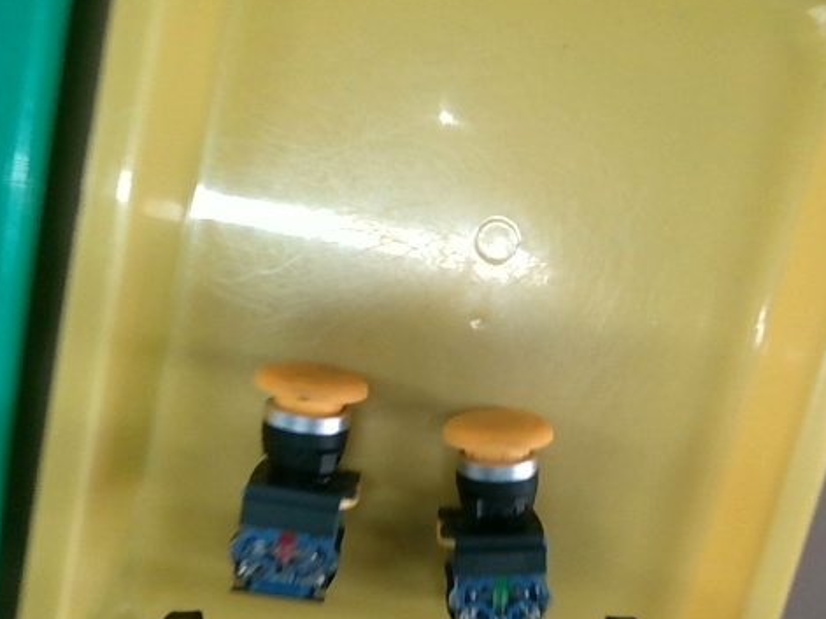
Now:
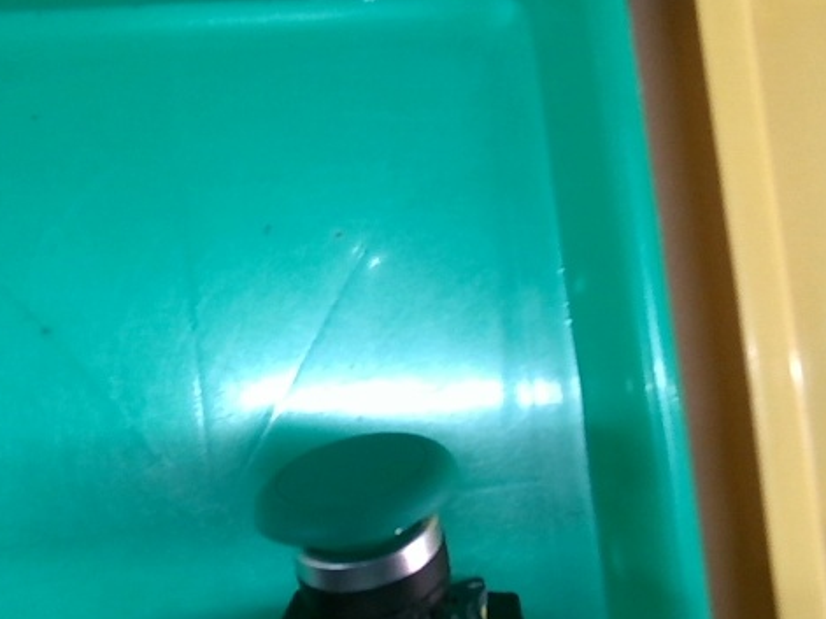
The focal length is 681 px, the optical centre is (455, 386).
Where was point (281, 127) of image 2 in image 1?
out of view
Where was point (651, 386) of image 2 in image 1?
[8, 171]
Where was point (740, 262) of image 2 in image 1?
[104, 89]
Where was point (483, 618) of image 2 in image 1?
on the gripper
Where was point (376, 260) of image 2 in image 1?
out of view
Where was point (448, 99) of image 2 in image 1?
out of view
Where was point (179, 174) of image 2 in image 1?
out of view
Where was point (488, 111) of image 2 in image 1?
out of view
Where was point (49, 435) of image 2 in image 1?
out of view
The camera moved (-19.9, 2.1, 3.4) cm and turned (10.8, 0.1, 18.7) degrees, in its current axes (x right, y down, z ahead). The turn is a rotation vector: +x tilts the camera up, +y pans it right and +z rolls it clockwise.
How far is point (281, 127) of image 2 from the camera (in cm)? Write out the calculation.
Match in image 1: out of view, so can't triangulate
Depth ≈ 19.6 cm
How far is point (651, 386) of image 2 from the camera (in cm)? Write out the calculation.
Match in image 1: (8, 171)
Lens distortion: small
Corrected for the turn = (8, 171) rotated by (-10.8, -0.1, -18.7) degrees = (-8, 453)
Disparity in x = -8 − 651 = -659 px
Pixels from centre = -8 − 455 = -463 px
Depth = (focal length × move right − pixels from centre × move ahead) / disparity = (681 × (-19.9) − (-463) × 3.4) / (-659) = (-13551.9 − (-1574.2)) / (-659) = -11977.7 / (-659) = 18.2 cm
